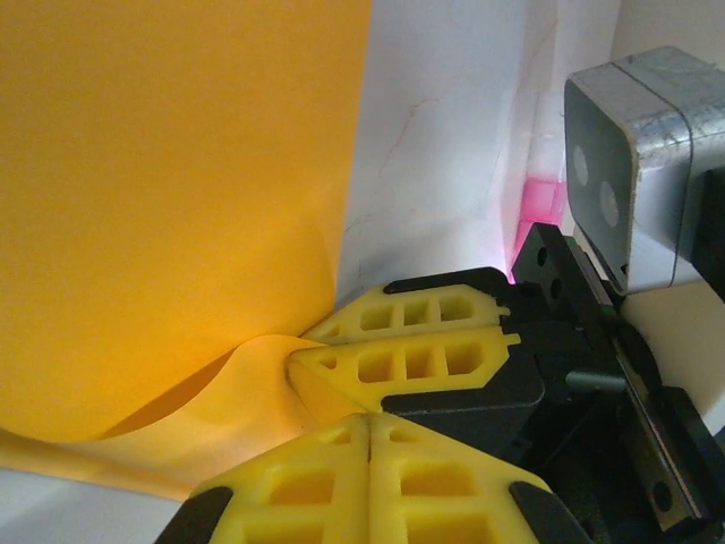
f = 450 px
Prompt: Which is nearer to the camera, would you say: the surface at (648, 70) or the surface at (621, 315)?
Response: the surface at (648, 70)

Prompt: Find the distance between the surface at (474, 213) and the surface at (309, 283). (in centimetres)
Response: 13.4 cm

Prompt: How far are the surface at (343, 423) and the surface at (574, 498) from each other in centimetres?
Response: 7.5 cm

